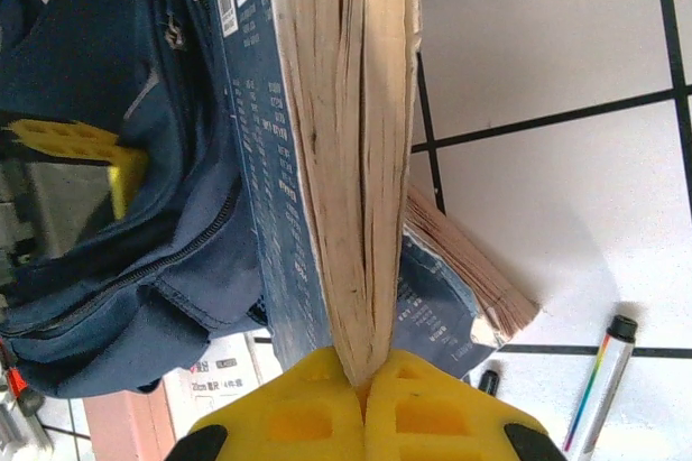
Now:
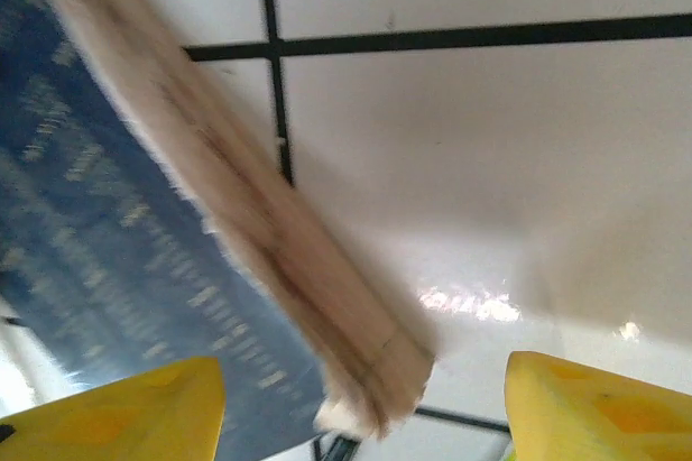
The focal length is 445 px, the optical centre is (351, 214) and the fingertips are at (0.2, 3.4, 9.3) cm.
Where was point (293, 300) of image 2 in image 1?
[451, 262]
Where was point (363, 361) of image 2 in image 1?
[494, 295]
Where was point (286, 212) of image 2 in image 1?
[439, 218]
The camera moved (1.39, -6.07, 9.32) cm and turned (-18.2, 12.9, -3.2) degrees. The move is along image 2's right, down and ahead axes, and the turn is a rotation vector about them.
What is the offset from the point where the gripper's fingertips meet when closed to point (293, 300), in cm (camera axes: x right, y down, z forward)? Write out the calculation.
Match in image 1: (451, 262)
Lens distortion: small
Without the rotation = (451, 262) rotated by (18.2, -12.9, 3.2) degrees = (350, 122)
Disparity in y = 122 − 300 = -178 px
Pixels from centre = 122 − 214 = -92 px
Depth = (focal length × move down − pixels from centre × move ahead) / disparity = (445 × (-6.07) − (-92) × 9.32) / (-178) = (-2701.15 − (-857.44)) / (-178) = -1843.71 / (-178) = 10.4 cm
Right of the camera = (x − centre x) × depth / focal length = (293 − 351) × 10.4 / 445 = -1.4 cm
Down from the camera = (y − centre y) × depth / focal length = (300 − 214) × 10.4 / 445 = 2.0 cm
From the fingertips = (right, down, depth) − fingertips = (-1.4, 2.0, 10.4) − (0.2, 3.4, 9.3) = (-1.6, -1.4, 1.1) cm
If I closed now, would that point be between the fingertips? no
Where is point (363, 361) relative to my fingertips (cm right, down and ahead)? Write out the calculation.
Match in image 1: (494, 295)
Lens distortion: small
Without the rotation = (494, 295) rotated by (18.2, -12.9, 3.2) degrees = (387, 156)
Disparity in y = 156 − 361 = -205 px
Pixels from centre = 156 − 214 = -58 px
Depth = (focal length × move down − pixels from centre × move ahead) / disparity = (445 × (-6.07) − (-58) × 9.32) / (-205) = (-2701.15 − (-540.56)) / (-205) = -2160.59 / (-205) = 10.5 cm
Right of the camera = (x − centre x) × depth / focal length = (363 − 351) × 10.5 / 445 = 0.3 cm
Down from the camera = (y − centre y) × depth / focal length = (361 − 214) × 10.5 / 445 = 3.5 cm
From the fingertips = (right, down, depth) − fingertips = (0.3, 3.5, 10.5) − (0.2, 3.4, 9.3) = (0.1, 0.1, 1.2) cm
If I closed now, would that point be between the fingertips? maybe
